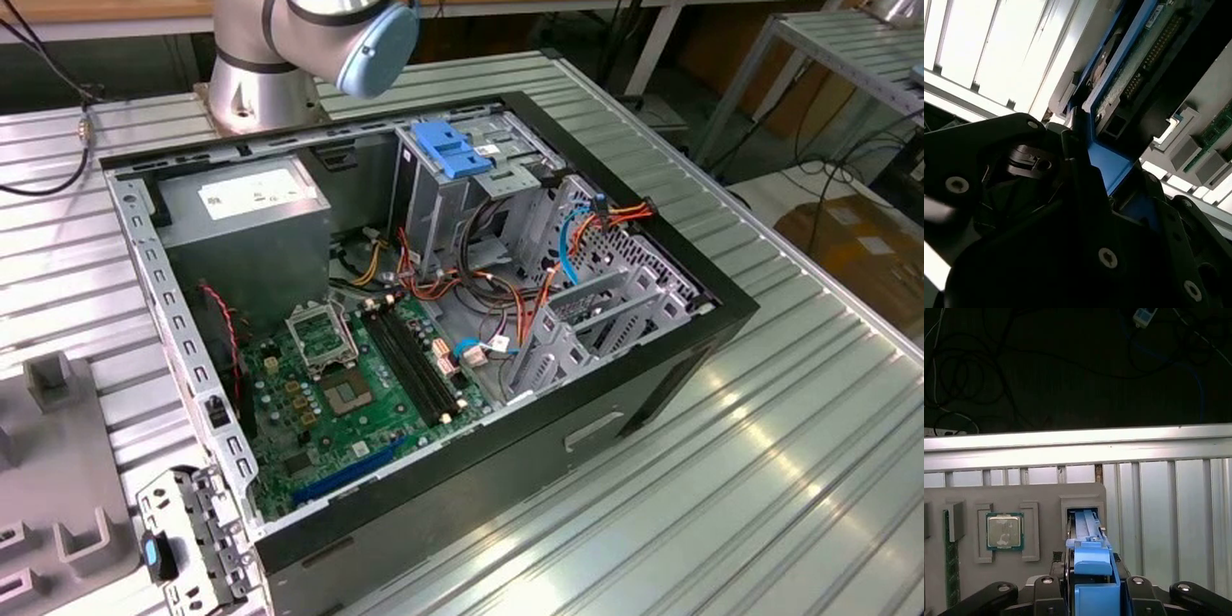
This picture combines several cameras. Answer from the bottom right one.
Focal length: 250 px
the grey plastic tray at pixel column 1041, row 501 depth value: 26.1 cm
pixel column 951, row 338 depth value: 108.4 cm
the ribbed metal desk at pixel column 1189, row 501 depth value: 27.9 cm
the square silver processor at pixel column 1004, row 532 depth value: 24.8 cm
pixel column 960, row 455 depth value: 26.6 cm
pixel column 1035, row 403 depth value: 109.8 cm
